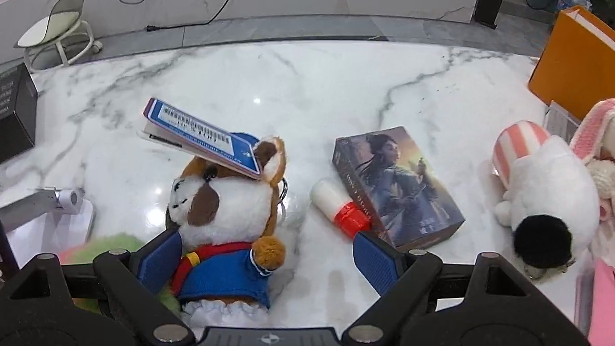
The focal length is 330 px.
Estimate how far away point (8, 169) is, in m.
0.237
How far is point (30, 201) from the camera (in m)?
0.167
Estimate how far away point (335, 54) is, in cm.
35.0
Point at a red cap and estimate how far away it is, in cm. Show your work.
Position in the image: (354, 221)
Edge pixels: (343, 230), (362, 211)
Span in pixels = sqrt((362 - 343)^2 + (230 - 211)^2) = 27 px
True span: about 1.6 cm
Depth = focal length * true span / span in pixels = 330 * 1.6 / 27 = 19.6 cm
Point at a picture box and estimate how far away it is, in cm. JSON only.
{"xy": [396, 185], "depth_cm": 20.1}
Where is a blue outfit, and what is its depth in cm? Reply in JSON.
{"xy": [226, 278], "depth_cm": 13.7}
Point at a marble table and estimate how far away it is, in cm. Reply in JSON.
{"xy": [356, 91], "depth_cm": 30.5}
